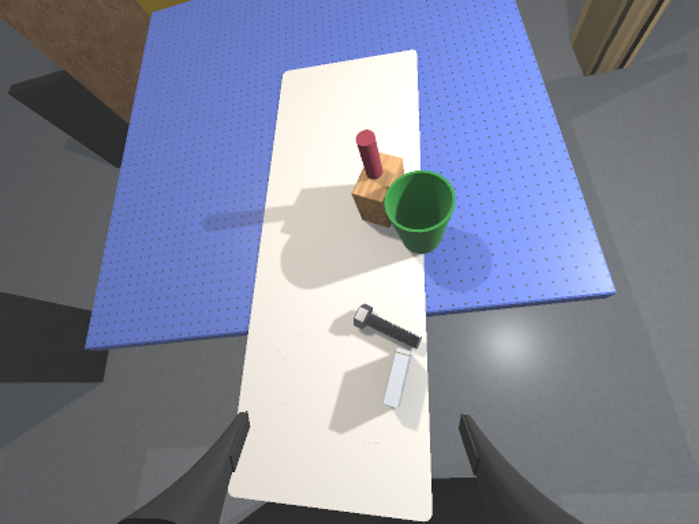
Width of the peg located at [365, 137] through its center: 19 millimetres
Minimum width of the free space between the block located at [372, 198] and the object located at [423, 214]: 9 millimetres
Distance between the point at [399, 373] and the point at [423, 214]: 194 millimetres
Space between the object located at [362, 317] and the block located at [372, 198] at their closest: 105 millimetres
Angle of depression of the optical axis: 67 deg
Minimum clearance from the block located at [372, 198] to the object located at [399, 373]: 155 millimetres
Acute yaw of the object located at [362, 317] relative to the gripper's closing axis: 27 deg
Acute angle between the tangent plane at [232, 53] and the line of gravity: 90 deg
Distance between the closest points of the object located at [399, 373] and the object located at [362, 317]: 6 millimetres
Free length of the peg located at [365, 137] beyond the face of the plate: 60 millimetres
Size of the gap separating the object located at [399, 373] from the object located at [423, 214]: 114 millimetres
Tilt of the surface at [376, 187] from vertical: 90 deg
